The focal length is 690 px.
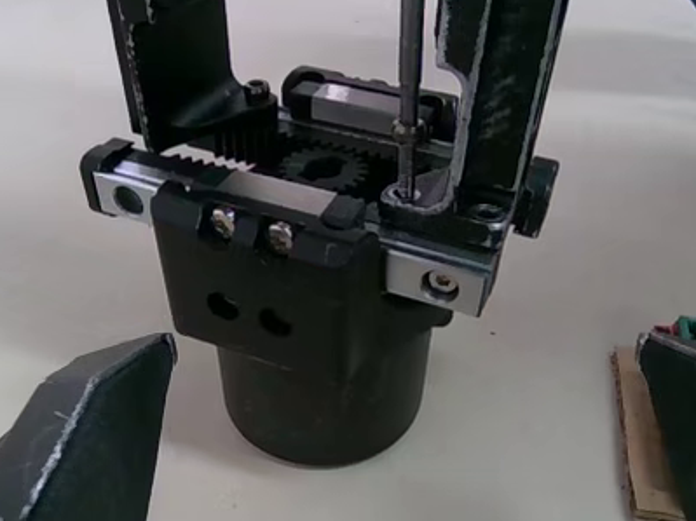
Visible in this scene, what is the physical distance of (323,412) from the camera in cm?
13.4

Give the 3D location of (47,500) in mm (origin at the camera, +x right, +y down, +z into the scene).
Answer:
(-27, 22, 61)

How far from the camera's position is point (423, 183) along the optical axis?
0.115 meters

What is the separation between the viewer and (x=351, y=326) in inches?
4.28

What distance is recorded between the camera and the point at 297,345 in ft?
0.372

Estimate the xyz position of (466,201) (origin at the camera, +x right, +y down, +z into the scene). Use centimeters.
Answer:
(1.8, -0.9, 10.9)

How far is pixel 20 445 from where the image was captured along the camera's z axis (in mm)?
66

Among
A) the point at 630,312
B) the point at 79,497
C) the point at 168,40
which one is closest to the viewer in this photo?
the point at 79,497

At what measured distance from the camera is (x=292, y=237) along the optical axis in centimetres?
10.3

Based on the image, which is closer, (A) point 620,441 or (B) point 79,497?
(B) point 79,497

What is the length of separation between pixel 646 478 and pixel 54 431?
0.396 ft

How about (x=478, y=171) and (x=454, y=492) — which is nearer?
(x=478, y=171)

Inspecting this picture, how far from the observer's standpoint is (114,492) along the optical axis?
0.074 meters

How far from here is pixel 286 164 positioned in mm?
134

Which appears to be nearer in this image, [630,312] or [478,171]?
[478,171]

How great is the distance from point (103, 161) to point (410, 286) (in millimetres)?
61

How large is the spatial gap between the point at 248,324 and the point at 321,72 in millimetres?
61

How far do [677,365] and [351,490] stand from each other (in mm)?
75

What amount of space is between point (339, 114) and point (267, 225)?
0.150 feet

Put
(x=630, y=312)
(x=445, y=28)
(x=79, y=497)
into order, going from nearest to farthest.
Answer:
(x=79, y=497) → (x=445, y=28) → (x=630, y=312)

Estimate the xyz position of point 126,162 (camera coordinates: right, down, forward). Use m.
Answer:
(-0.041, -0.018, 0.128)

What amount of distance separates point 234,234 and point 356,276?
0.020m

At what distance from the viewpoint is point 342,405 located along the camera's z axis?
13.3 cm
